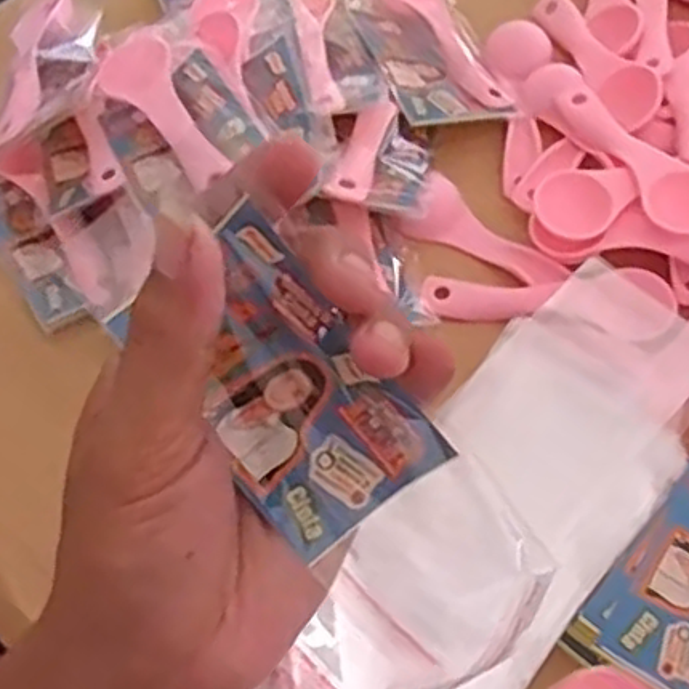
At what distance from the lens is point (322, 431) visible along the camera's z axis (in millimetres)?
266

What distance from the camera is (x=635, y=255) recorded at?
0.42 meters

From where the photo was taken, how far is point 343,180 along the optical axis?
417 mm

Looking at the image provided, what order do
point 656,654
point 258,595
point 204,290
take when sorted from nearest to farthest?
point 204,290 → point 258,595 → point 656,654

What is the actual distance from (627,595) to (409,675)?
0.279ft

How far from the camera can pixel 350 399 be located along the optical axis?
0.26 m

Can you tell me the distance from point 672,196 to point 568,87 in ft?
0.31

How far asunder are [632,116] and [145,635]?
34.1 cm

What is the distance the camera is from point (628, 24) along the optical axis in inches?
18.97

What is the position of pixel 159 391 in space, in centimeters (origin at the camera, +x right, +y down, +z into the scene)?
(-4.5, 1.2, 22.9)

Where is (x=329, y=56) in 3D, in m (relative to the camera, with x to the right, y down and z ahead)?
(-0.007, -0.147, 0.482)

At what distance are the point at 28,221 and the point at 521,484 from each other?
263 mm

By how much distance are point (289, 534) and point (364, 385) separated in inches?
1.94

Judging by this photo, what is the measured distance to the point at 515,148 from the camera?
18.12 inches

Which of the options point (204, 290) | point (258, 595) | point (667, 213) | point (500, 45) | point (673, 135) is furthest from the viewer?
point (500, 45)

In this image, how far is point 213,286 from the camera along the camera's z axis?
8.88 inches

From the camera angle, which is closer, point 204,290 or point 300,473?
point 204,290

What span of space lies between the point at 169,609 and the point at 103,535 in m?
0.03

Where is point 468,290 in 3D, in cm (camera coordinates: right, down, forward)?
(5.8, -2.5, 42.5)

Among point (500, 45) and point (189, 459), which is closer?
point (189, 459)

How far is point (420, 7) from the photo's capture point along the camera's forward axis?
1.660ft

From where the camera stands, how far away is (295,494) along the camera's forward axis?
26.5cm

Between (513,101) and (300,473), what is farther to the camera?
(513,101)
